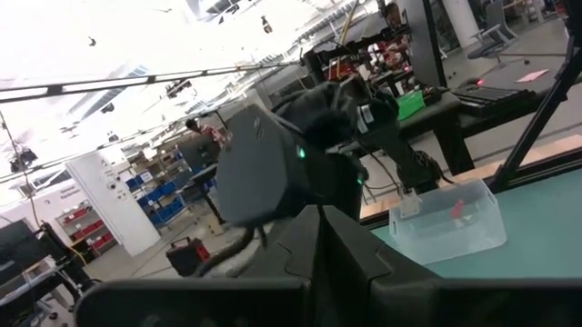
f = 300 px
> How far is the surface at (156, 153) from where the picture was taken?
About 525 cm from the camera.
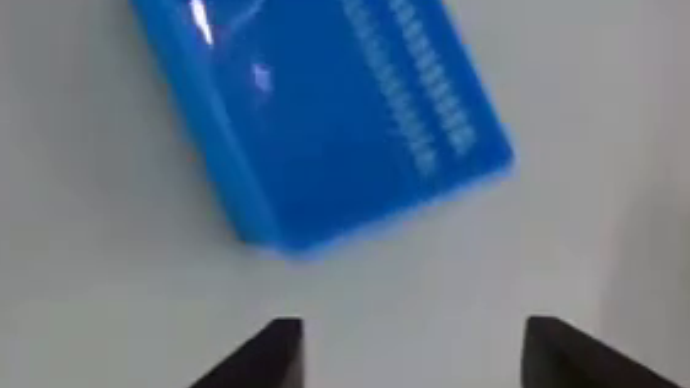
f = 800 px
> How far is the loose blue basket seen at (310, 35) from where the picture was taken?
About 36 cm from the camera.
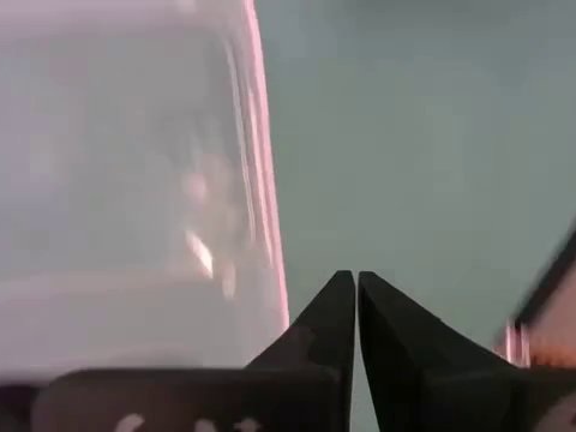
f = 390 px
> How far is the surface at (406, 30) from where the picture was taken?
About 17 cm from the camera.
